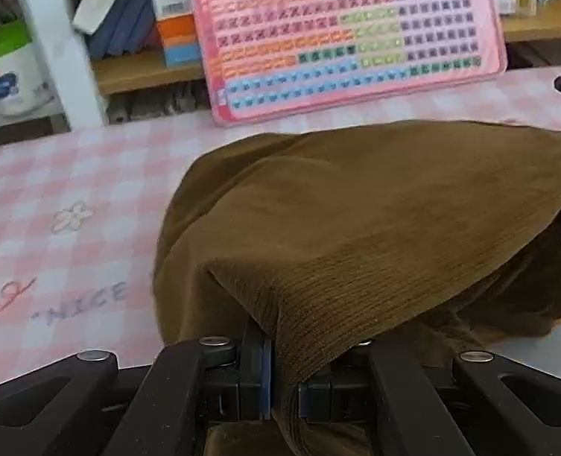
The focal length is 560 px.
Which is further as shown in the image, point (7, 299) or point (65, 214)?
point (65, 214)

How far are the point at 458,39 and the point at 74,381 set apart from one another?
542 mm

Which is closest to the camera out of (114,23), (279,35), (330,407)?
(330,407)

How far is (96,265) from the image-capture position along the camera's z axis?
412 mm

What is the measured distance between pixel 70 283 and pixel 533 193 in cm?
34.4

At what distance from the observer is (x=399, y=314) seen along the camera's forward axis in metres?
0.113

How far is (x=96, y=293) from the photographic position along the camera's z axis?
1.276 ft

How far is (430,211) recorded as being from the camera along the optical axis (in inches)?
5.85

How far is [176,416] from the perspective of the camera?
7.7cm

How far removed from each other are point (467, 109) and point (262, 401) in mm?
470

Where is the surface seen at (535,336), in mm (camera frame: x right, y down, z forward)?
(151, 67, 306)

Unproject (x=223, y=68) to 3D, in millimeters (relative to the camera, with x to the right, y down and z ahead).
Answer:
(-55, -152, 520)

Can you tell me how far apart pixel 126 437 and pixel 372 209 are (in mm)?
100

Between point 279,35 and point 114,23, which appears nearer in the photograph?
point 279,35

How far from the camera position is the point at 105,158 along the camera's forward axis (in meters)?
0.528

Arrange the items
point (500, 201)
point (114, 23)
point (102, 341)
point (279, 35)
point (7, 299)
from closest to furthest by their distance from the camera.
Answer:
point (500, 201) → point (102, 341) → point (7, 299) → point (279, 35) → point (114, 23)

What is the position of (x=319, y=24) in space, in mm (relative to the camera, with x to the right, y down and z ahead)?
(38, -198, 518)

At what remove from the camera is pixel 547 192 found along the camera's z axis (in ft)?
0.501

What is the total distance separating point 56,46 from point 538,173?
499 mm

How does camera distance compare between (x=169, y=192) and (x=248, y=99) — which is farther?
(x=248, y=99)

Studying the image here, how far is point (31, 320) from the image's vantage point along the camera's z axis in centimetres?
37.4

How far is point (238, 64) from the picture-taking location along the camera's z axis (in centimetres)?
52.0

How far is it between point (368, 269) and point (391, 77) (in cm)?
45.0
